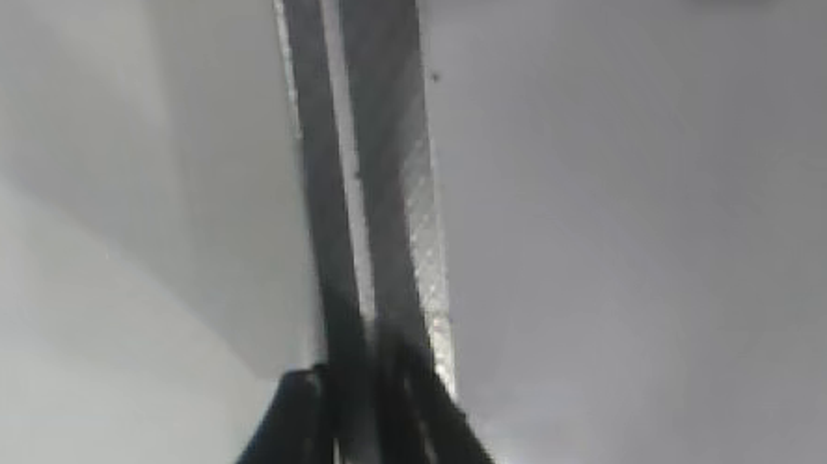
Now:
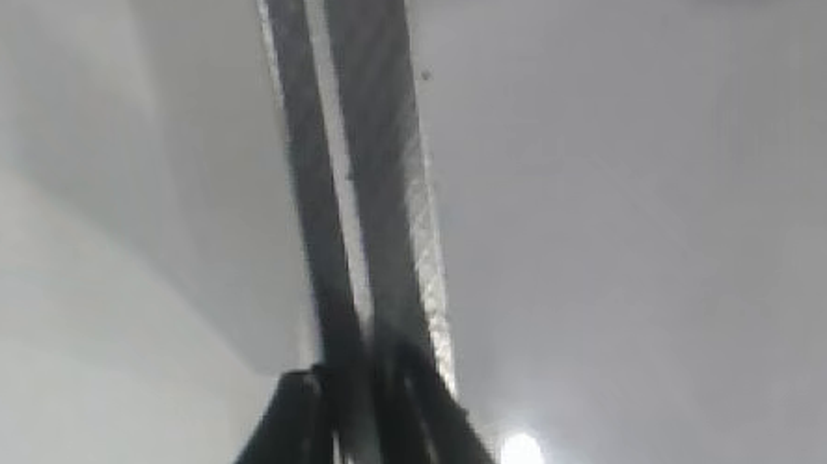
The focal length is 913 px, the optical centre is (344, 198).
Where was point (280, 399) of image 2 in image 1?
on the gripper
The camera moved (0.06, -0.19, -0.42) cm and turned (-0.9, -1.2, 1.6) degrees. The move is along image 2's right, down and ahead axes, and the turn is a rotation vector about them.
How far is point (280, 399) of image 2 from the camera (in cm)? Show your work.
Same point in image 1: it moves with the camera, so can't triangulate
Estimated depth: about 10.6 cm
